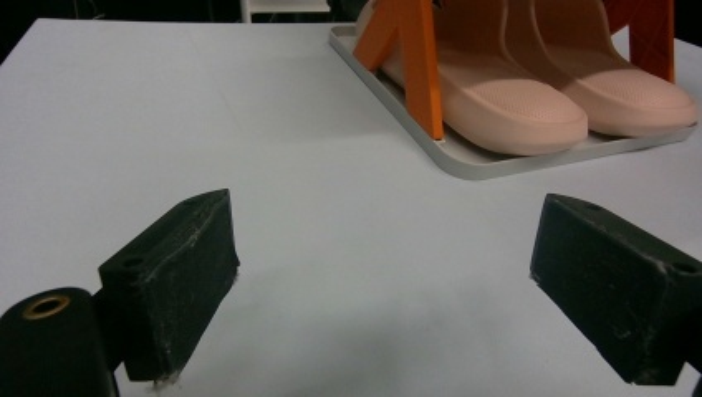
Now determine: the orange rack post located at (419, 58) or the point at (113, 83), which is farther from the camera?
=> the point at (113, 83)
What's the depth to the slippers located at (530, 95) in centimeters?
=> 23.0 centimeters
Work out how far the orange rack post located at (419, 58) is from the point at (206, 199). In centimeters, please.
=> 18.2 centimeters
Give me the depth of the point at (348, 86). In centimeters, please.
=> 30.2 centimeters
